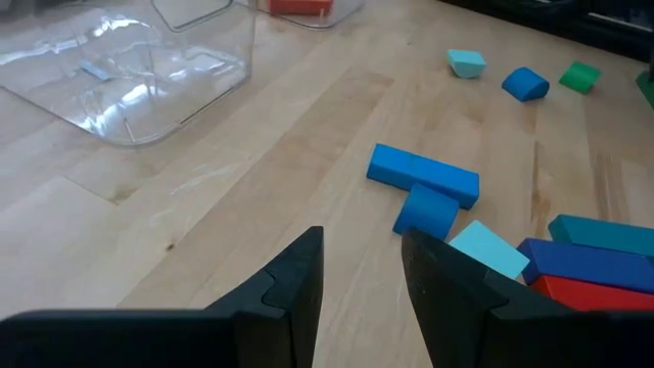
Operator: If the light-blue cube seen at column 466, row 60 were moved to exactly where the teal block seen at column 477, row 241 is, would it look bigger in the photo?
Robot: Yes.
Operator: In top-left-origin pixel coordinates, is the y of the light-blue cube seen at column 466, row 60 minus the y of the teal block seen at column 477, row 241 negative or positive?
Robot: Negative.
